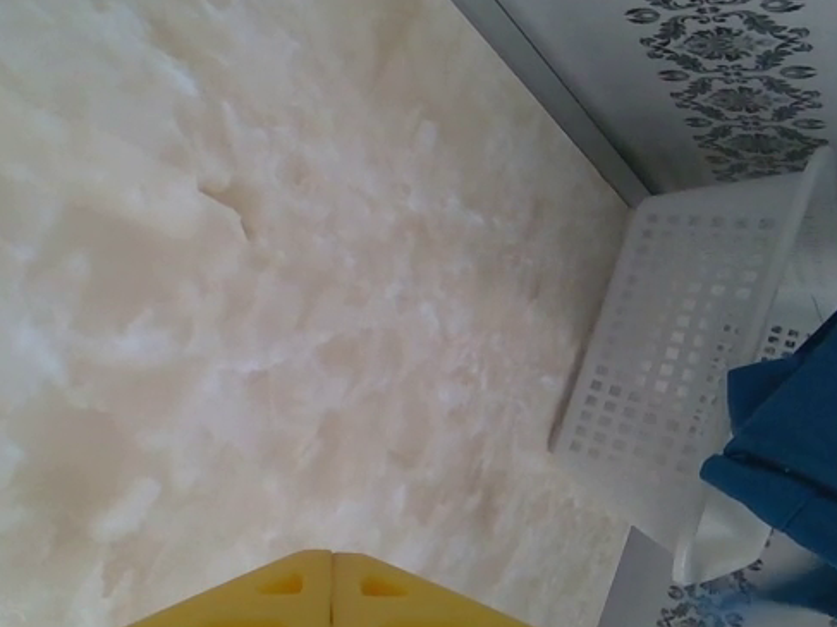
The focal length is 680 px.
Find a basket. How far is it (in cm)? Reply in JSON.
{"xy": [731, 272], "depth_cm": 38.4}
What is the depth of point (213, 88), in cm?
20.5
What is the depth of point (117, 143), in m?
0.19
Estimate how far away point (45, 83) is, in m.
0.17
